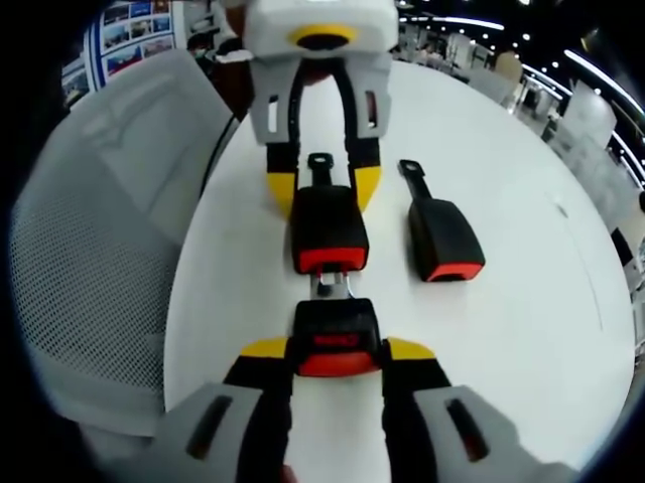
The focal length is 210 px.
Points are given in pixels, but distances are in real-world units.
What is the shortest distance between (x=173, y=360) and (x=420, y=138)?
0.40 metres

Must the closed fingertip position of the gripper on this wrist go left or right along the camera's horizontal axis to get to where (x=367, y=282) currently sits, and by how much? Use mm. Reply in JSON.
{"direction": "right", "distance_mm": 23}

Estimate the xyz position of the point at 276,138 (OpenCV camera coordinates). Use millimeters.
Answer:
(-36, -73, 128)

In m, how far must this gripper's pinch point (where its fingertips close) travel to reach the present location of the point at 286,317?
0.04

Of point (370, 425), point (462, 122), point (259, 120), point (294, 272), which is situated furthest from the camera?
point (462, 122)

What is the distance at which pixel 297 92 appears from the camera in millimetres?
117

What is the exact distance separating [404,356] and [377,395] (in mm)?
52

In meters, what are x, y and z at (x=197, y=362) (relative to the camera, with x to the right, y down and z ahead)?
(-0.093, 0.082, 0.112)

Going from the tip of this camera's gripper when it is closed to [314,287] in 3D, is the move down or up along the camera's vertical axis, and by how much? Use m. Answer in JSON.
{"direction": "up", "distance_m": 0.033}

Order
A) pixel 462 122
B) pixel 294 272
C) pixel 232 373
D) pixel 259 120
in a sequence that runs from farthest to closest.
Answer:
pixel 462 122 > pixel 294 272 > pixel 259 120 > pixel 232 373

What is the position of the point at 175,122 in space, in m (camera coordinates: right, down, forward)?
(-0.200, -0.161, 0.187)

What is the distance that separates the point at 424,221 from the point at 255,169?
185mm

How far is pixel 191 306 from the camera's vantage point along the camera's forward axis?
0.440 ft

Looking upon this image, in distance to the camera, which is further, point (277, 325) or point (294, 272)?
point (294, 272)

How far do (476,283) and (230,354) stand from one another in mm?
200

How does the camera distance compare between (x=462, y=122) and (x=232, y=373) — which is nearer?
(x=232, y=373)

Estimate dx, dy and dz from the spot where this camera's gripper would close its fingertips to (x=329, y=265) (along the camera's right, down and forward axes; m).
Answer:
(-0.005, -0.049, 0.015)

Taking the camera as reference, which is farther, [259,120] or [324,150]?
[324,150]

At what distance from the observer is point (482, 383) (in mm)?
104

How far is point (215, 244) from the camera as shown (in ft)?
0.54

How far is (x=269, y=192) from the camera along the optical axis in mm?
199

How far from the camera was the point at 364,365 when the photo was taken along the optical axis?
10.1 centimetres

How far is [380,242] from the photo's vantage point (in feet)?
0.56

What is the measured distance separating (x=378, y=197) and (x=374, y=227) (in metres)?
0.04

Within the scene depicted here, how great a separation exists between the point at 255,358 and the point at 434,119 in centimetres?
47.8

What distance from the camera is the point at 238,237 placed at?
169 mm

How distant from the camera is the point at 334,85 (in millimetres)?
438
